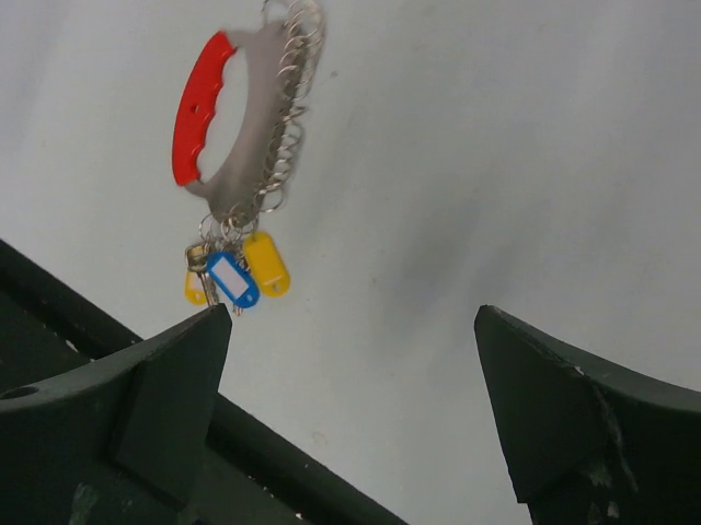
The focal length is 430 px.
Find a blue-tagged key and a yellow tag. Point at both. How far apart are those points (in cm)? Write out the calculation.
Blue-tagged key: pixel (232, 279), depth: about 32.0 cm
Yellow tag: pixel (268, 270), depth: about 31.1 cm
Offset across the image: about 3.0 cm
Depth offset = 32.0 - 31.1 = 0.9 cm
Total distance = sqrt(offset across the image^2 + depth offset^2) = sqrt(3.0^2 + 0.9^2) = 3.1 cm
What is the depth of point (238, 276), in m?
0.319
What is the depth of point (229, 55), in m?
0.314
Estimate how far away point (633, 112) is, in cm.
24.4
